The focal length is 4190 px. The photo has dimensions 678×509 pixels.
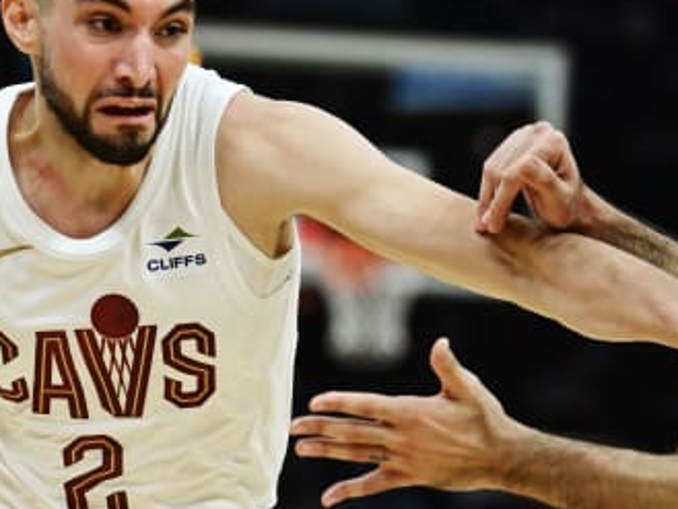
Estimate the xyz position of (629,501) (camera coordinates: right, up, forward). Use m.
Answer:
(0.52, -0.44, 7.44)

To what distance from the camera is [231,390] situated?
8.94 metres

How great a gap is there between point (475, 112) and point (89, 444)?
12.0 metres

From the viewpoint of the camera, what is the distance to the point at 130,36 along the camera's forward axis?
8826mm

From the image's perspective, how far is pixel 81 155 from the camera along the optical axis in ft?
29.6

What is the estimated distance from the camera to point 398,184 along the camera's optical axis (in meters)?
8.74

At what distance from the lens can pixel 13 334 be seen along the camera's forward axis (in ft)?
29.1

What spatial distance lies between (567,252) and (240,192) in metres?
0.75

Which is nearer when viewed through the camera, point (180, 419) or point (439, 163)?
point (180, 419)

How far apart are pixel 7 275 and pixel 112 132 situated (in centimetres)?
40

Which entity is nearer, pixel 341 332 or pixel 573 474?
pixel 573 474

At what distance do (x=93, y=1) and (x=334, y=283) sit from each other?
13294 millimetres

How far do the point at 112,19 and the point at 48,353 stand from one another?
0.72 m

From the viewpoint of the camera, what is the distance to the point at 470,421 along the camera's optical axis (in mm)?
7439

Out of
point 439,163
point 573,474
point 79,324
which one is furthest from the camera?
point 439,163

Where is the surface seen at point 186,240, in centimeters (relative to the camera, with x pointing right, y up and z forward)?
(-32, 3, 888)

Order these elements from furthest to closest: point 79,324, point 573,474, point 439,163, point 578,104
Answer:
point 578,104 > point 439,163 > point 79,324 > point 573,474

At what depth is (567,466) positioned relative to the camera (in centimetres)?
748

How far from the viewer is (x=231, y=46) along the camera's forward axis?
19.9m

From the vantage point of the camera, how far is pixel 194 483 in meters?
8.97

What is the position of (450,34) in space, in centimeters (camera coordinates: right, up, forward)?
(55, 108, 2060)

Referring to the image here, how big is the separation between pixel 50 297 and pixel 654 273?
131cm

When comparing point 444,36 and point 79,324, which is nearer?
point 79,324
